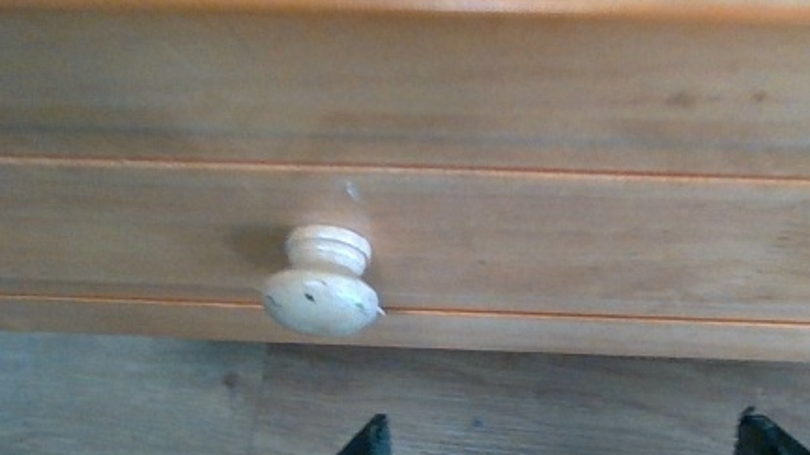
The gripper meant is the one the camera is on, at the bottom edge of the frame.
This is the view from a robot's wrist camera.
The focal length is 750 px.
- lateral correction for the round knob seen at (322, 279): left
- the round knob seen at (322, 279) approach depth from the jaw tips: 2.1 inches
